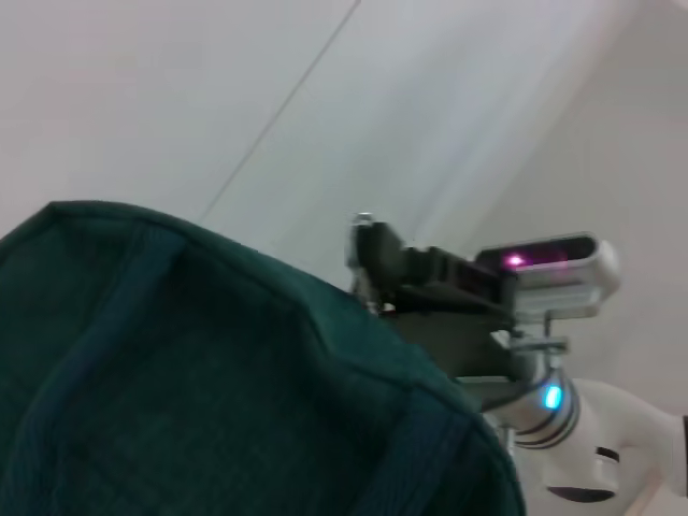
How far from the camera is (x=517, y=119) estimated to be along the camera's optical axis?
1.27m

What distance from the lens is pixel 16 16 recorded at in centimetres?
37.0

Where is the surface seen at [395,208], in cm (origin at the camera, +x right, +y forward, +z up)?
(9.0, 101.5, 8.3)

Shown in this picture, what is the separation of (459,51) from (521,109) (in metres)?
0.45

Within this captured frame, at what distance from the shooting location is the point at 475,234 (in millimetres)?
1578

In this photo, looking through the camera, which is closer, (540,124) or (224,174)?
(224,174)

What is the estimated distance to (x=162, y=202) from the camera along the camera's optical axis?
0.57 m

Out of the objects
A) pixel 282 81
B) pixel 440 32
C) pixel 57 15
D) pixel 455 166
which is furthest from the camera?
pixel 455 166

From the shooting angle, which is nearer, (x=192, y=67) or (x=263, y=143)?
(x=192, y=67)

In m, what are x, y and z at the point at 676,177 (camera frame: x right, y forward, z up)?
(0.790, 1.541, 0.195)

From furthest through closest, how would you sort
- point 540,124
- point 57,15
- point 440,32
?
point 540,124, point 440,32, point 57,15

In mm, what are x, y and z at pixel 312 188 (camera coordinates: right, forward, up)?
(-29, 761, 85)

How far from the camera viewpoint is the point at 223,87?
1.761ft

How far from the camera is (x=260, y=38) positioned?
21.03 inches

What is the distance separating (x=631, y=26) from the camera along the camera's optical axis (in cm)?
158.0

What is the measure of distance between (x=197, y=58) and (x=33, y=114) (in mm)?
130

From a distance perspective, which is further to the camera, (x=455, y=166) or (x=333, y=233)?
(x=455, y=166)

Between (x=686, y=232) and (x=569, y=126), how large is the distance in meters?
0.36

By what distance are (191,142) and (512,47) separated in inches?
24.79

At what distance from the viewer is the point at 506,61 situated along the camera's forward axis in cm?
101.1

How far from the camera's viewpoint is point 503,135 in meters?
1.26

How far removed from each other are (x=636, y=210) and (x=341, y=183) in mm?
1009

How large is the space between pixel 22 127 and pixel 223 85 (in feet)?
0.55
